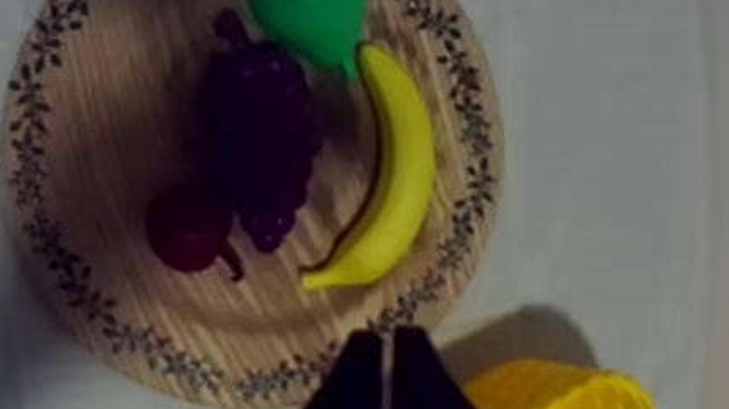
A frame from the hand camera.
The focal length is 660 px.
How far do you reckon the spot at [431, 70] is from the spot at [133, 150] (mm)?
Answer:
187
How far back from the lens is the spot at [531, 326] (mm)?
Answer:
458
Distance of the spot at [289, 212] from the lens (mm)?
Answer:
357
